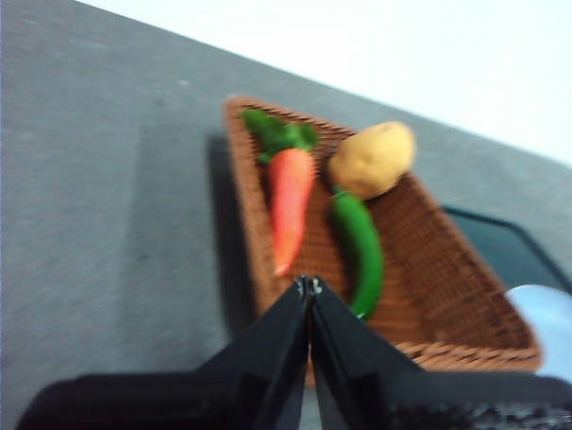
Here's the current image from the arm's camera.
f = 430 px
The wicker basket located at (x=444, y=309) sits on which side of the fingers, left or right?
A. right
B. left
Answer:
A
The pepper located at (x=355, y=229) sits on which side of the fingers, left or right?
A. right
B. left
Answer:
A
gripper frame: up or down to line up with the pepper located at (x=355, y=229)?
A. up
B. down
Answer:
B
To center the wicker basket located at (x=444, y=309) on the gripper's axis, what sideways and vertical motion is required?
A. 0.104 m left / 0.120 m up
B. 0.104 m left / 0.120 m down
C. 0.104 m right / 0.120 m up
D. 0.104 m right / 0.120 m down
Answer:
D
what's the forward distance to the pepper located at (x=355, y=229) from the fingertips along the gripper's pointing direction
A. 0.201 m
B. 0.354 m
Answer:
A
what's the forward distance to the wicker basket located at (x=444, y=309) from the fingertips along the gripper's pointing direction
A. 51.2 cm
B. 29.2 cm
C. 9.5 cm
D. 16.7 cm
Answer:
D
